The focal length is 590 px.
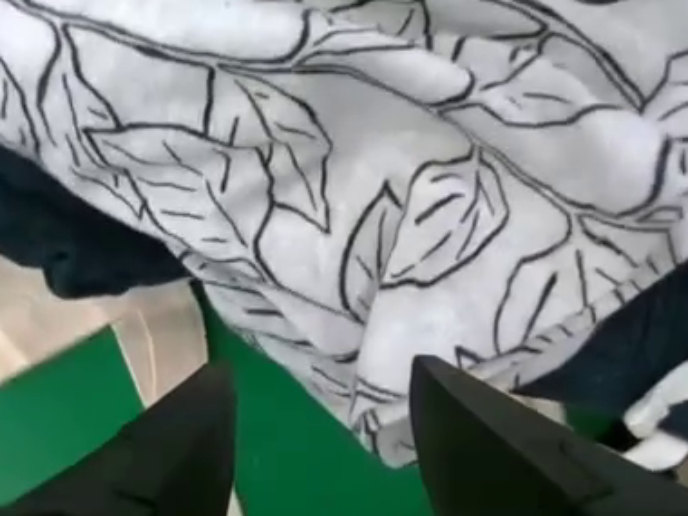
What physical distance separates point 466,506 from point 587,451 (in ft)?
0.079

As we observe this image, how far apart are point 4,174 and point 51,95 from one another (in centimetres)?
5.4

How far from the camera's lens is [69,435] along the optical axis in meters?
0.250

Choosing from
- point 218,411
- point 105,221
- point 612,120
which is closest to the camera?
point 218,411

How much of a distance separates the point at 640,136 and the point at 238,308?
110 mm

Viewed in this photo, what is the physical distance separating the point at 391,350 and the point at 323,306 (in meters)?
0.021

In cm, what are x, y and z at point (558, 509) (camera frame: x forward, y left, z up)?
(6.5, -2.3, -2.7)

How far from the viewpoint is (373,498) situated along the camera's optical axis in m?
0.259

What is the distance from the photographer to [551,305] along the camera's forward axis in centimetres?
14.7

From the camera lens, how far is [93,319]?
24.2cm

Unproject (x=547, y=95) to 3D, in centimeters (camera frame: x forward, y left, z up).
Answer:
(13.6, -4.4, 3.6)

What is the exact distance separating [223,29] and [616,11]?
0.089 m

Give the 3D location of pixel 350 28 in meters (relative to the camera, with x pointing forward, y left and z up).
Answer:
(0.133, -0.001, 0.051)

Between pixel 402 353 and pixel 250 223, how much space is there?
1.99 inches

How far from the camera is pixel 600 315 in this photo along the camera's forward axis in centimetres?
14.9

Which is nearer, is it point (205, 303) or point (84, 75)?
point (84, 75)

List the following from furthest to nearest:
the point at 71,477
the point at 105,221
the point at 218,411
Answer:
1. the point at 105,221
2. the point at 218,411
3. the point at 71,477

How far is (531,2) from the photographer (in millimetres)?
140

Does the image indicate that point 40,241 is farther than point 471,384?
Yes

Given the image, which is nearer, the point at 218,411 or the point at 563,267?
the point at 218,411

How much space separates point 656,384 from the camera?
0.160 meters

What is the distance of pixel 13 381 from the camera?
0.812 feet

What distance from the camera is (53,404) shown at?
0.817ft
